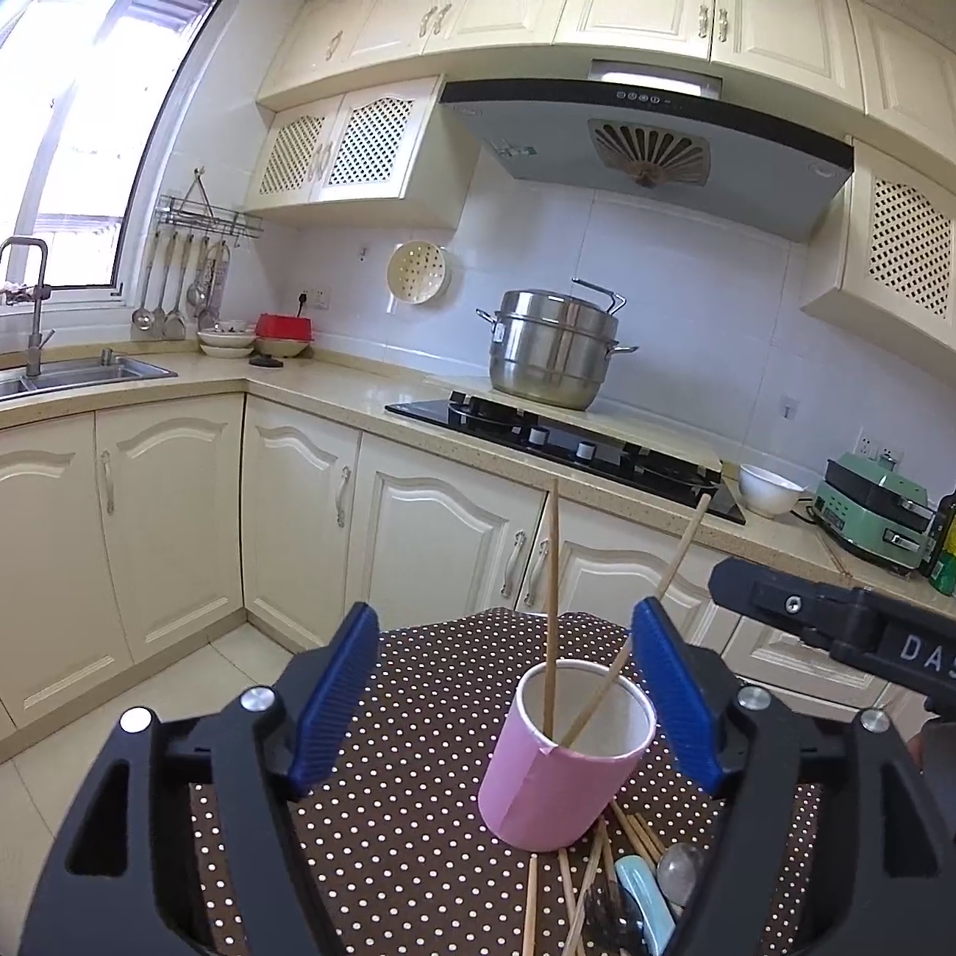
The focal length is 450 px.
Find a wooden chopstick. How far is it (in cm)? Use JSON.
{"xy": [534, 864], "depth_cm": 21.1}
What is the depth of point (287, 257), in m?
1.519
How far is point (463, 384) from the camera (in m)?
1.005
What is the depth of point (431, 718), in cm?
32.0
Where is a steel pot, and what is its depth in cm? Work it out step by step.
Pixel: (554, 343)
Edges: (489, 362), (616, 336)
Span in pixels = sqrt((616 - 489)**2 + (362 - 336)**2) = 130 px
Real span ~ 29.7 cm
Distance = focal length * real span / span in pixels = 450 * 29.7 / 130 = 102.8 cm
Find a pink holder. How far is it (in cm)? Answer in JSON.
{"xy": [542, 795], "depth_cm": 20.3}
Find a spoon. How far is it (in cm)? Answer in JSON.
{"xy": [141, 317], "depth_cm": 103.4}
